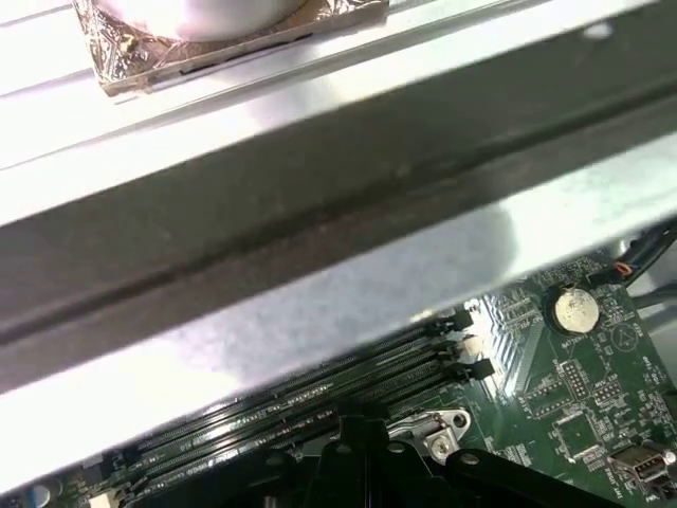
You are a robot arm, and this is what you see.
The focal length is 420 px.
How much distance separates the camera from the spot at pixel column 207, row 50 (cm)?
21.8 centimeters
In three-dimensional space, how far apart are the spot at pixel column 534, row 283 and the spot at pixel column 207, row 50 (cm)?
20.0 centimeters
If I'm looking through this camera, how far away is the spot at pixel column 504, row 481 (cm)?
7.8 centimeters
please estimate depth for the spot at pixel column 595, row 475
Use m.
0.177 meters
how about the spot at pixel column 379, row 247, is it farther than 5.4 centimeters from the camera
no
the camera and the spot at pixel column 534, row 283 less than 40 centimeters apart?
yes
